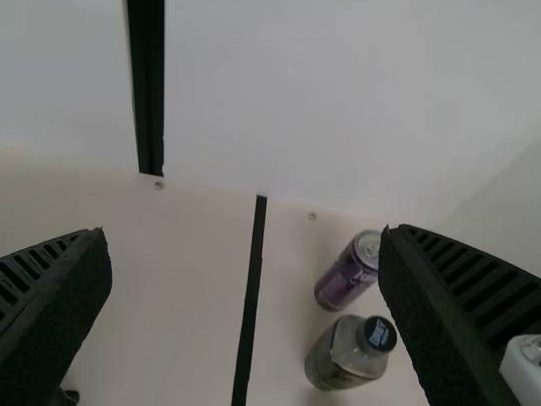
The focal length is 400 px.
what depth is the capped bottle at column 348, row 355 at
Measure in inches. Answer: 16.5 in
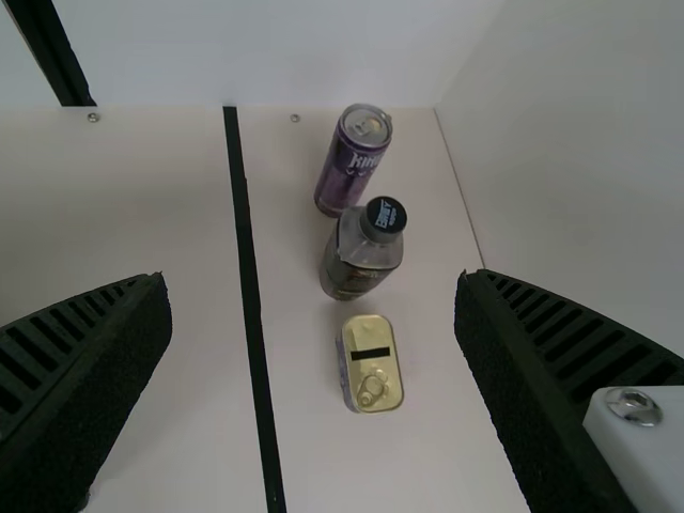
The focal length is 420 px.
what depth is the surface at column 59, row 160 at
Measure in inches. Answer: 19.4 in
